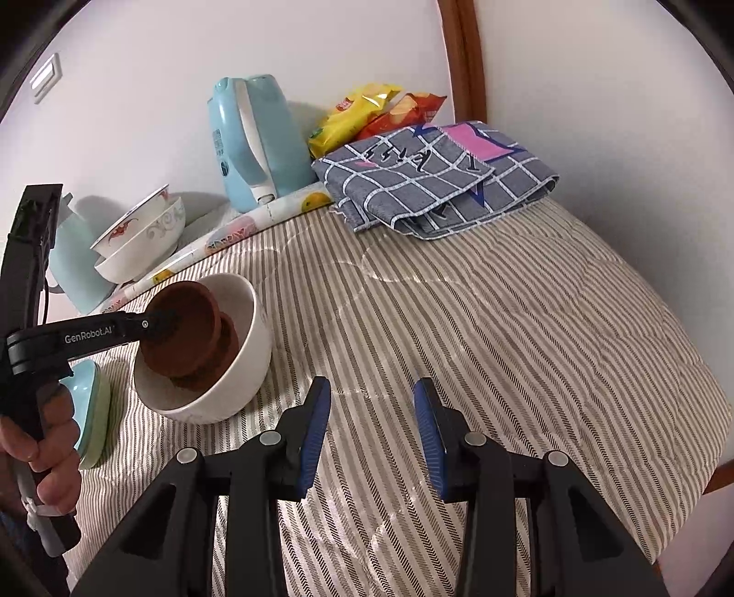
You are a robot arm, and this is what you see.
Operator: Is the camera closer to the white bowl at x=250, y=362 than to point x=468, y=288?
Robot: yes
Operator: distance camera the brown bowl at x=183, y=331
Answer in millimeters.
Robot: 175 mm
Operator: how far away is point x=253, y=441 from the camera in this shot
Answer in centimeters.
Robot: 7.0 cm
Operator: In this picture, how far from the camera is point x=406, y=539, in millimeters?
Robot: 122 mm
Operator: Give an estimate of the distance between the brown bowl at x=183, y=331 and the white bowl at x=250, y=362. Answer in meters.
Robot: 0.069 m
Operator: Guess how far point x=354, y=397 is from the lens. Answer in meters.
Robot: 0.187 m
